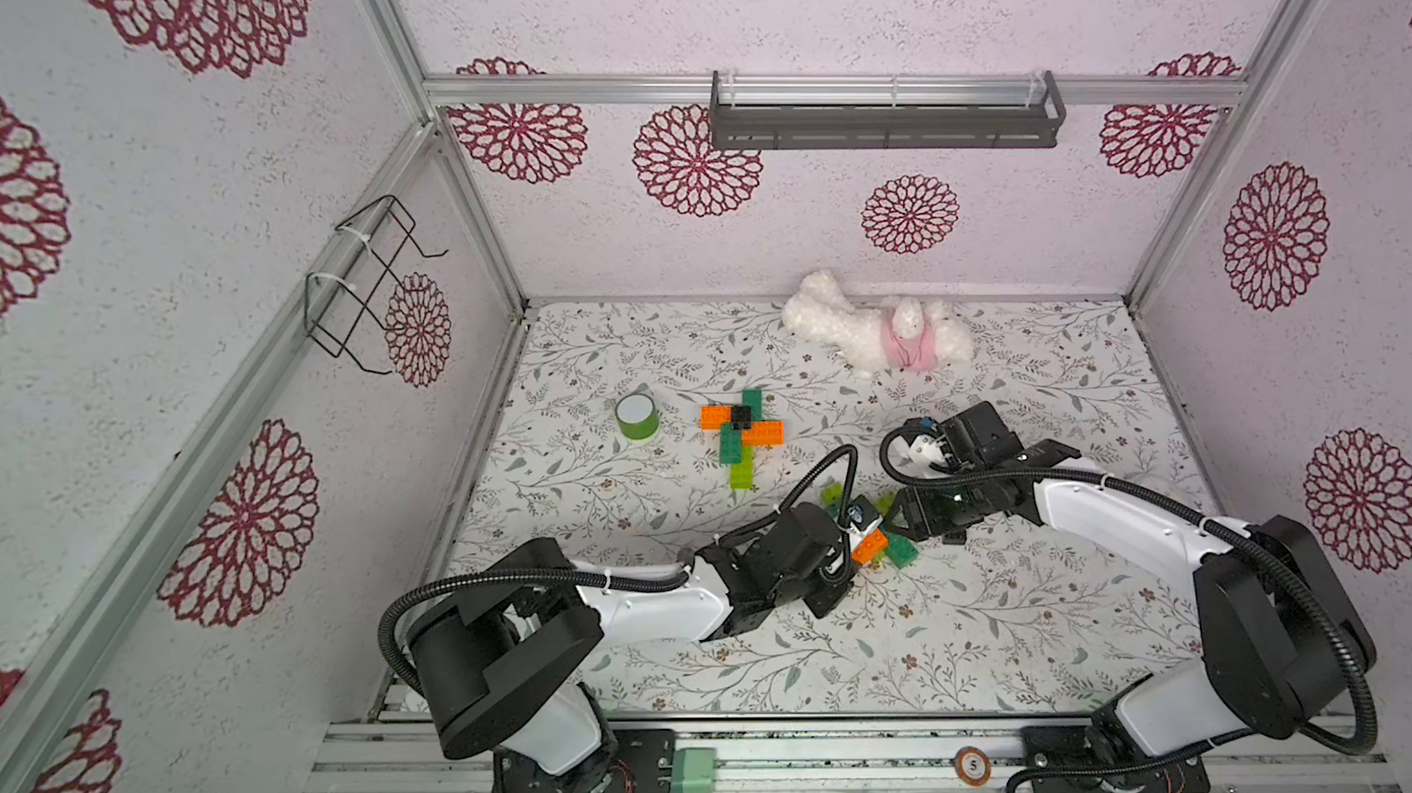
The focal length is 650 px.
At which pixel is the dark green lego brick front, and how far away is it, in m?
(729, 435), 1.009 m
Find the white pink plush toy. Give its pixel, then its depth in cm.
(907, 333), 101.7 cm
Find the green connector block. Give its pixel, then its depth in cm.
(692, 766), 73.7 cm
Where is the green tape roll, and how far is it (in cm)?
(638, 418), 100.4 cm
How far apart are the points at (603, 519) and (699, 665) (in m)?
0.257
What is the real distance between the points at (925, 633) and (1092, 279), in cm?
76.2
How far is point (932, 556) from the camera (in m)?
0.922
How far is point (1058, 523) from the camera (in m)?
0.618
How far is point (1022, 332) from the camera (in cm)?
119.4
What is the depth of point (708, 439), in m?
1.043
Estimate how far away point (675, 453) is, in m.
1.030
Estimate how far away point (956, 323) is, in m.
1.081
